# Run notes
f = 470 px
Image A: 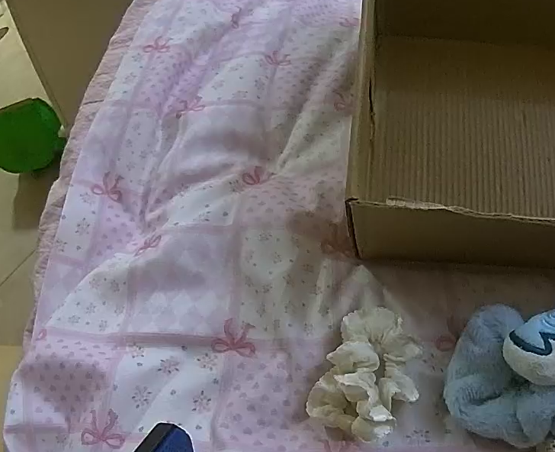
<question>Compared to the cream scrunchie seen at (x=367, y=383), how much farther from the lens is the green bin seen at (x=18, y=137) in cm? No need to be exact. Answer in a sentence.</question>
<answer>The green bin seen at (x=18, y=137) sits deeper in the scene than the cream scrunchie seen at (x=367, y=383), by 81 cm.</answer>
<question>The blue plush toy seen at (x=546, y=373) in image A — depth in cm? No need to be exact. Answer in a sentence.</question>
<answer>Measured from the camera, the blue plush toy seen at (x=546, y=373) in image A is 16 cm away.</answer>
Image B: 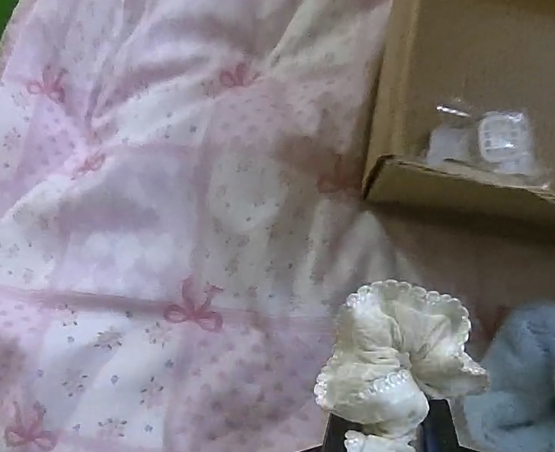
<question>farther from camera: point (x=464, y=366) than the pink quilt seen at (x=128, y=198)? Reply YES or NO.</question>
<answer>NO</answer>
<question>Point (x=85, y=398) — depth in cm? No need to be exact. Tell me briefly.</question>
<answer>Point (x=85, y=398) sits 17 cm from the camera.</answer>
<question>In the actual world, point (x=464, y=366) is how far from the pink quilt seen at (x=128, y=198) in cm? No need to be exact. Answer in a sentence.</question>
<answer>The pink quilt seen at (x=128, y=198) lies at a distance from point (x=464, y=366) of about 16 cm.</answer>
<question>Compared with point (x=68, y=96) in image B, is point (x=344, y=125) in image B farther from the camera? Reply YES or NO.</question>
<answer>NO</answer>
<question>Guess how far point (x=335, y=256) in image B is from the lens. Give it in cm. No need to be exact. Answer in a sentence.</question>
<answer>Point (x=335, y=256) in image B lies at roughly 19 cm from the camera.</answer>
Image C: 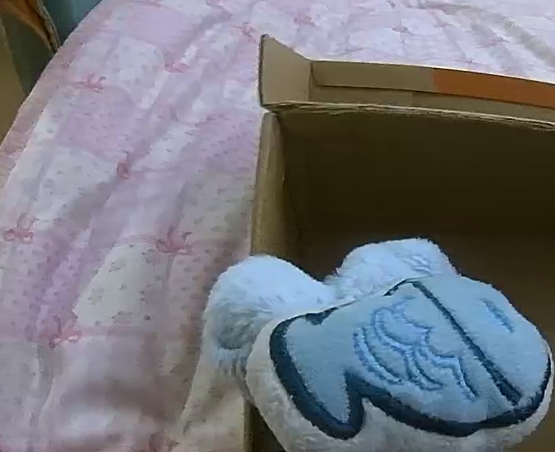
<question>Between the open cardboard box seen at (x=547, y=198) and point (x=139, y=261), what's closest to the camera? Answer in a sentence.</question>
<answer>For the open cardboard box seen at (x=547, y=198) versus point (x=139, y=261), closer to the camera is the open cardboard box seen at (x=547, y=198).</answer>
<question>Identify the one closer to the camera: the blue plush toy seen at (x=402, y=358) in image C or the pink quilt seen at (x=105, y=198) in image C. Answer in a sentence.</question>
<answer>Weighing the blue plush toy seen at (x=402, y=358) in image C against the pink quilt seen at (x=105, y=198) in image C for camera distance, the nearer is the blue plush toy.</answer>
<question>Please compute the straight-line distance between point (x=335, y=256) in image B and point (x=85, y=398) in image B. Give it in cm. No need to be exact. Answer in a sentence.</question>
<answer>The 3D distance between point (x=335, y=256) in image B and point (x=85, y=398) in image B comes to 12 cm.</answer>
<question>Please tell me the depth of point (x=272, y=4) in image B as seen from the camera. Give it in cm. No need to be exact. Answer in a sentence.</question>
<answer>The camera is separated from point (x=272, y=4) in image B by 25 cm.</answer>
